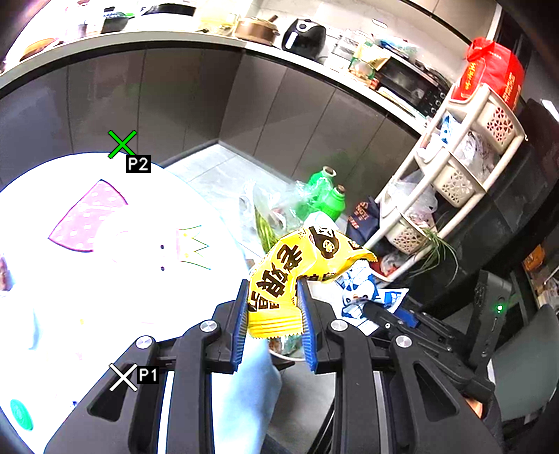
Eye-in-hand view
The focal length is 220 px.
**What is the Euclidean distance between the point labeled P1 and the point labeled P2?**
102.6 centimetres

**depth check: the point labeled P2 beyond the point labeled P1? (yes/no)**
Yes

